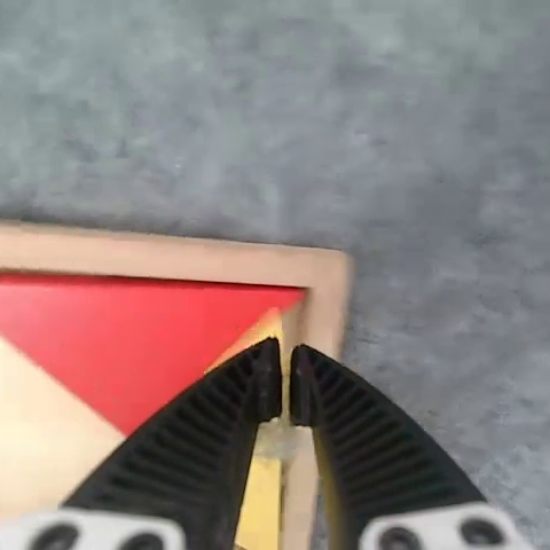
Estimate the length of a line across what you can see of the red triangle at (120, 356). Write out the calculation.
Real size ≈ 4.6 cm
Edge pixels: (117, 428), (125, 278)
Size in pixels = √((125 − 117)² + (428 − 278)²) = 150 px
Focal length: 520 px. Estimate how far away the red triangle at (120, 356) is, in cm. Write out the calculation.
Depth = focal length × real size ÷ size in pixels = 520 × 4.6 ÷ 150 = 15.9 cm
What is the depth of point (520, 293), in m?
0.178
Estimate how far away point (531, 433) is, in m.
0.196
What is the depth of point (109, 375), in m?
0.150
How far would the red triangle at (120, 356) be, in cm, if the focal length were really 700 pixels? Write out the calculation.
Depth = focal length × real size ÷ size in pixels = 700 × 4.6 ÷ 150 = 21.5 cm
